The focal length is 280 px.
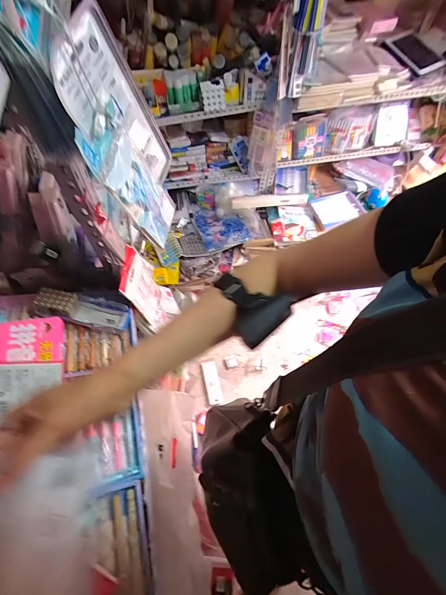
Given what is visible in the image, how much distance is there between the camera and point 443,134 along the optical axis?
1444 mm

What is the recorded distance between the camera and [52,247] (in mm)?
528

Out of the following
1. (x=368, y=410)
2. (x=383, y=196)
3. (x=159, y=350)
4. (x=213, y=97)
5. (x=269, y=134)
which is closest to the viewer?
(x=368, y=410)

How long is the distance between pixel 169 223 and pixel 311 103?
100.0 centimetres

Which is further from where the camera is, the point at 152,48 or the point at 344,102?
the point at 344,102

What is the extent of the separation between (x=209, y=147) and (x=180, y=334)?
1.186 meters

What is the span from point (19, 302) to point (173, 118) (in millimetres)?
882

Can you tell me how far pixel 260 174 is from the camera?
1.352 metres

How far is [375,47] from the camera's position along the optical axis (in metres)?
1.251

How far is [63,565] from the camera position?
0.197m

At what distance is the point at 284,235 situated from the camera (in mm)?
1299

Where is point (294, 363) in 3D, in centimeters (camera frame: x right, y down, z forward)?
(35.1, 32.6, 138.2)

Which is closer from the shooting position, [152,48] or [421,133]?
[152,48]

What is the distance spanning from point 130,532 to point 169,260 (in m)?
0.918

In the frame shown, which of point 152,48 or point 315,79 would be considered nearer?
point 152,48

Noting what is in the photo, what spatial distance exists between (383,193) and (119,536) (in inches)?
66.46

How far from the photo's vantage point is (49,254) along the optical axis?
520mm

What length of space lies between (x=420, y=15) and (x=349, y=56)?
0.487 m

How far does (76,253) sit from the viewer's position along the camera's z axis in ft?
1.857

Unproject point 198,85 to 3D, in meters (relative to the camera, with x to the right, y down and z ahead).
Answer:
(-0.085, -0.742, 0.984)

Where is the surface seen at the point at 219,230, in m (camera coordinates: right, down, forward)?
(-0.015, -0.314, 1.310)

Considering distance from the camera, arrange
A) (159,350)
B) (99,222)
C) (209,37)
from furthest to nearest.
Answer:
(209,37), (99,222), (159,350)

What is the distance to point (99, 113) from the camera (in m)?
0.280
